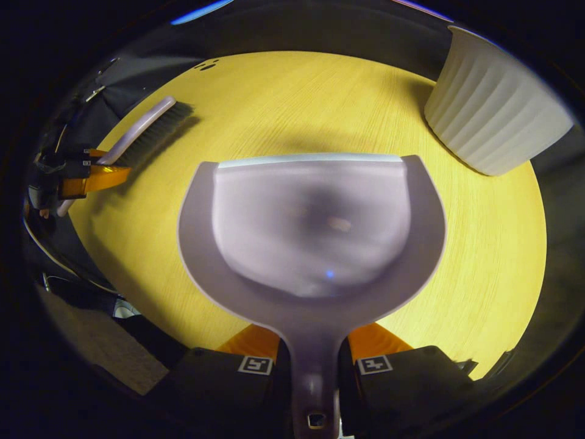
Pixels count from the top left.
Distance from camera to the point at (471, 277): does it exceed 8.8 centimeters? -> Yes.
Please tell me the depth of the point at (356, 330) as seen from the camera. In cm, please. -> 9.6 centimeters from the camera.
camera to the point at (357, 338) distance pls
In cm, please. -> About 8.7 centimeters from the camera.
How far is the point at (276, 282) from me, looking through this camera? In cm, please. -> About 14.9 centimeters from the camera.
